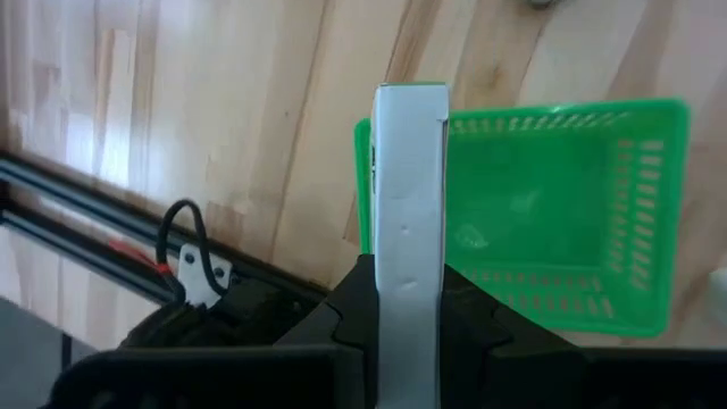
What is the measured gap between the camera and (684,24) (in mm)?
191

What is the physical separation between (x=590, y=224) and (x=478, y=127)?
9.5cm

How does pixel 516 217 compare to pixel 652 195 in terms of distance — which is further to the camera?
pixel 516 217

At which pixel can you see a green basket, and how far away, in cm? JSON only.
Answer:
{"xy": [545, 216], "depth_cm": 23.0}

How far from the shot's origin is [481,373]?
61mm

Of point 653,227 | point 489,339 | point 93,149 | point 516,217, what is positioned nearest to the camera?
point 489,339

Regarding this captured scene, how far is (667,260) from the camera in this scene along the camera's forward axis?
165 millimetres

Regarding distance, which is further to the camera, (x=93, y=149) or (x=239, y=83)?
(x=93, y=149)

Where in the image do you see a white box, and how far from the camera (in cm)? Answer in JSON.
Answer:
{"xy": [410, 227], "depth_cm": 7.6}

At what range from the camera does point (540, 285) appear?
0.22m

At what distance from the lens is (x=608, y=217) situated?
0.717 ft

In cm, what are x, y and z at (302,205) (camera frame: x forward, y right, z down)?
(28.6, -5.0, -0.2)

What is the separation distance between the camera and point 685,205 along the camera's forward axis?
207 mm

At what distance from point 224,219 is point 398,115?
274 millimetres

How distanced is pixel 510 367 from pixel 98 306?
0.47 m

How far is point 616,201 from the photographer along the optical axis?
210 millimetres

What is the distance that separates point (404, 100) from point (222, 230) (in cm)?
28.1

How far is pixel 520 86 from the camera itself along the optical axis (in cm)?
22.1

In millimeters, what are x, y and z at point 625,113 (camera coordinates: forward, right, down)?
(162, 115, -42)
